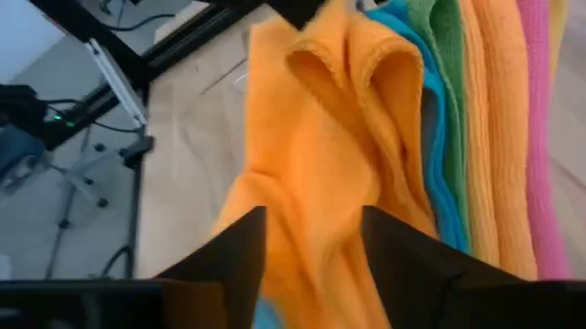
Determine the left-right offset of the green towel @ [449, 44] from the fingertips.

51 millimeters right

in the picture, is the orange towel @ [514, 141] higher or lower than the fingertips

Higher

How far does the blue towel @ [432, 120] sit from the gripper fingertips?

Around 59 millimeters

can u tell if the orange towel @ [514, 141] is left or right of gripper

Right

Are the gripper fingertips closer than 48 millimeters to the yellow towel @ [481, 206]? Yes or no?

No

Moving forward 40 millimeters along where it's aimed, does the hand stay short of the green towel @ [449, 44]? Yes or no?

No

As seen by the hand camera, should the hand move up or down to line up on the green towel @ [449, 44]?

Up

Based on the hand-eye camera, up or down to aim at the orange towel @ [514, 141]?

Up

